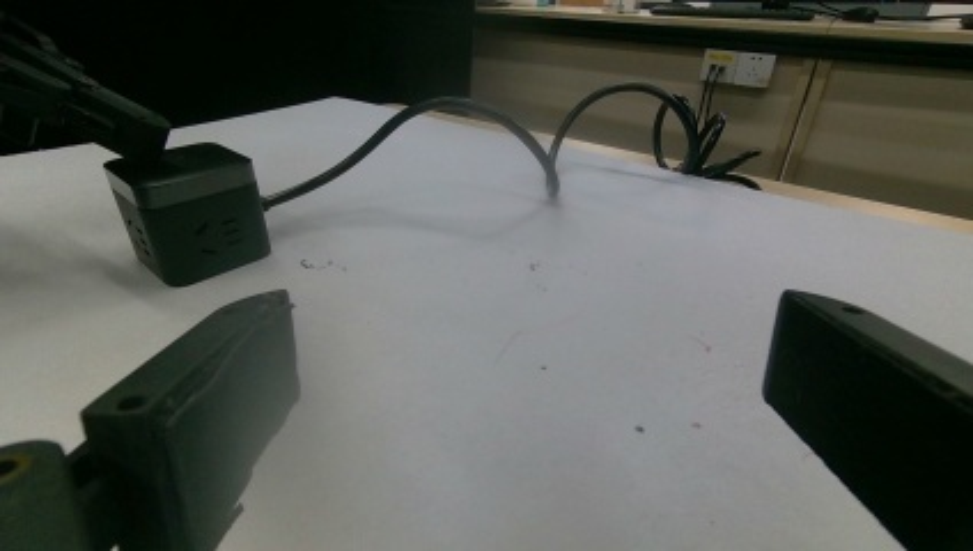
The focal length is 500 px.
<question>If you number the objects in this photo along a horizontal line so that the black cube-shaped power socket gets a smaller number than the wall outlet, do you start counting from the left or right?</question>
<answer>left</answer>
<question>Which way would a fan aimed from the black cube-shaped power socket at the coil push the air, right or left as seen by the camera?</question>
<answer>right</answer>
<question>Which of the coil or the wall outlet could the wrist camera touch with a shorter straight move?</question>
<answer>the coil</answer>
